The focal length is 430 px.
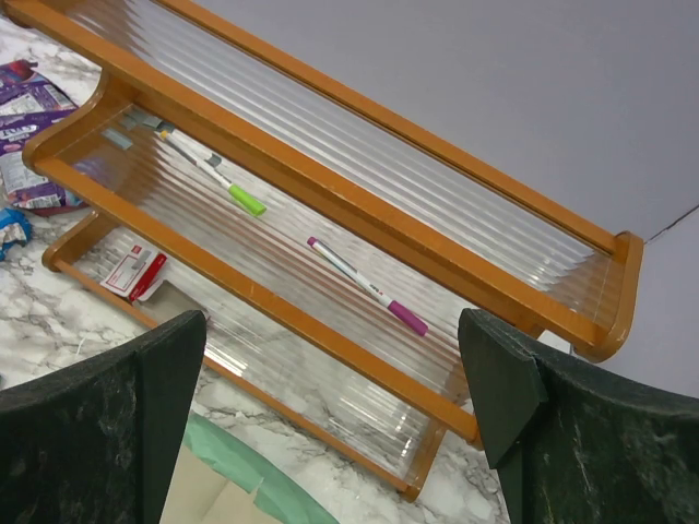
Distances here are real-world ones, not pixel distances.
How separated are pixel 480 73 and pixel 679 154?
260mm

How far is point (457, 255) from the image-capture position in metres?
0.28

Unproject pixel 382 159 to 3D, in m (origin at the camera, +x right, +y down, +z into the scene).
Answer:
(0.023, -0.076, 0.313)

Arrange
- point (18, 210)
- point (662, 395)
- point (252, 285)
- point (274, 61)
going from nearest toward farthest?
point (662, 395) → point (274, 61) → point (252, 285) → point (18, 210)

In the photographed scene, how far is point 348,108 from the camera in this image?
332 mm

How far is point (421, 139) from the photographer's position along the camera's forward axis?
32.7cm

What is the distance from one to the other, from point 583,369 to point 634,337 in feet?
1.92

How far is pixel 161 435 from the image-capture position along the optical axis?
11.2 cm

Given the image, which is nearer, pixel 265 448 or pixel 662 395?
pixel 662 395

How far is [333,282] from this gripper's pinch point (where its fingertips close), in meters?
0.27

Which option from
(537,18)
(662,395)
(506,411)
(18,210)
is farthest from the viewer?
(18,210)

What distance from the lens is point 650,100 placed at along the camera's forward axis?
18.91 inches

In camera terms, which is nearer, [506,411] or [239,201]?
[506,411]

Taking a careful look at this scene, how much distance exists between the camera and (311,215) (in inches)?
17.51

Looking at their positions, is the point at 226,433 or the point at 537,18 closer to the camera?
the point at 226,433

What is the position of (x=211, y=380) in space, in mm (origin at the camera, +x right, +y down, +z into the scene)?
(-159, 132, 486)

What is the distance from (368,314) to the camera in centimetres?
41.9

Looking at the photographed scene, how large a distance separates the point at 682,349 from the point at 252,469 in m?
0.50

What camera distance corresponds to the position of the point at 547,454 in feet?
0.28

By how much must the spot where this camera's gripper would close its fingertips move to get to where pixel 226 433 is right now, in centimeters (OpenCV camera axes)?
(-6.5, 8.0, 9.8)

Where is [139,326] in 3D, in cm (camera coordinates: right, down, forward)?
(-24.7, 7.3, 49.8)

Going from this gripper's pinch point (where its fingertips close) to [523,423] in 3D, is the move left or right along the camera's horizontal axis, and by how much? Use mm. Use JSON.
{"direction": "right", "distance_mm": 46}

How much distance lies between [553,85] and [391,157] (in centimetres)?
31.7

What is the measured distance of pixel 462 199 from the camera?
0.31 m

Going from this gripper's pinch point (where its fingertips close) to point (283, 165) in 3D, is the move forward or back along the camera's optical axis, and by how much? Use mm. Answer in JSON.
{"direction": "forward", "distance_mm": 138}

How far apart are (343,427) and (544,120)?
45.3 cm

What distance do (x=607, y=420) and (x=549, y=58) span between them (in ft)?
1.74
